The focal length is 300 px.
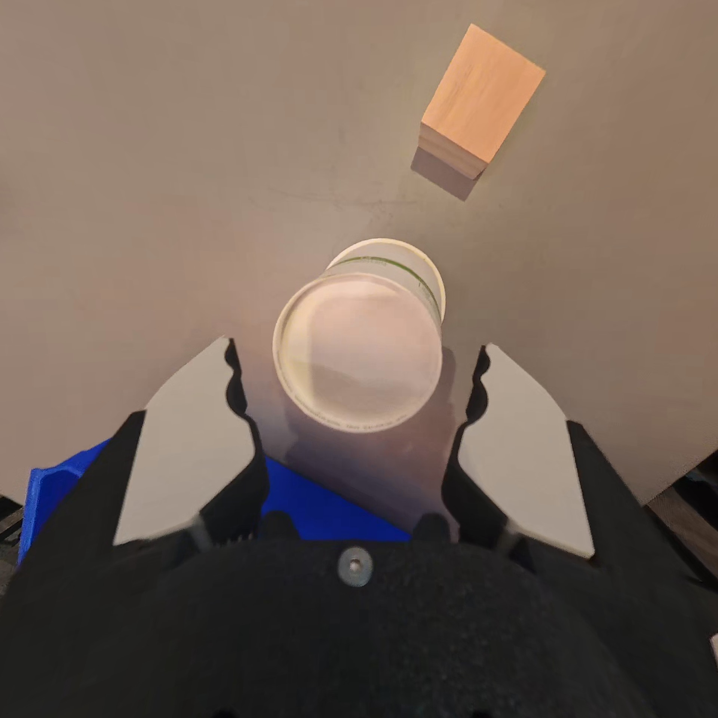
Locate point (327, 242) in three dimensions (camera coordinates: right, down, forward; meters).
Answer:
(-0.022, -0.079, 0.203)

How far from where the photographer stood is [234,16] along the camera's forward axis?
6.67 inches

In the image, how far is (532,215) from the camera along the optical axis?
18.1 cm

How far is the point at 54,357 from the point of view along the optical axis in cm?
27.1

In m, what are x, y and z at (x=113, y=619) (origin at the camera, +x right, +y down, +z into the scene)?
(-0.037, 0.039, 0.046)

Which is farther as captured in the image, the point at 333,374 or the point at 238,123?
the point at 238,123

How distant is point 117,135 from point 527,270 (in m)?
0.283

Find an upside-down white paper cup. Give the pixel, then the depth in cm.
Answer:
[357, 337], 10.8 cm

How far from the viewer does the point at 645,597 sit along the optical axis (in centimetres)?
5.0

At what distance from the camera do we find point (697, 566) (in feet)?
2.195

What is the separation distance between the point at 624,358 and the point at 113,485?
10.54 inches

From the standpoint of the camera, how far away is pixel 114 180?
0.689 ft

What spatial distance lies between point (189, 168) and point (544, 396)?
244mm

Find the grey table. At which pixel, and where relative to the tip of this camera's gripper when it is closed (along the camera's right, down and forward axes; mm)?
(155, 194), offset (-140, -105, 66)

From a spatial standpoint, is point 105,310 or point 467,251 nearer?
point 467,251

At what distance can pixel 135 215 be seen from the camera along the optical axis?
0.710 feet

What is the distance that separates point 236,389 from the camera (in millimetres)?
100

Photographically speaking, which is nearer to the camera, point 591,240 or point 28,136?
point 591,240

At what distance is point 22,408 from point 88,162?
0.252 metres
